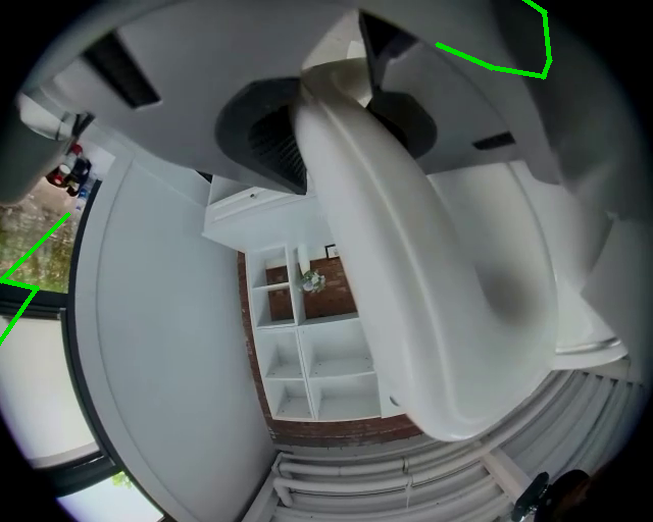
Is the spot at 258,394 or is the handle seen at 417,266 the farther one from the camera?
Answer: spot at 258,394
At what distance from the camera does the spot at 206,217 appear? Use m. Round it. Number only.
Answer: 0.66
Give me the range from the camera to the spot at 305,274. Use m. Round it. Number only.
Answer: 1.02
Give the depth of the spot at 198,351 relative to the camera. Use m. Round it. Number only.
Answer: 0.74
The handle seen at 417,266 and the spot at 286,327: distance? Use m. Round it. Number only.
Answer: 0.95
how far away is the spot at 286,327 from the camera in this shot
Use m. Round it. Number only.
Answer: 0.88
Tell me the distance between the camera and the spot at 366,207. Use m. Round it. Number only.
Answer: 0.05
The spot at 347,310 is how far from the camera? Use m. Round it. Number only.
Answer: 1.16
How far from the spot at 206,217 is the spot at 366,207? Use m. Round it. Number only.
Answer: 0.90
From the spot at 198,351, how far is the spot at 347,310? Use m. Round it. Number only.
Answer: 1.08
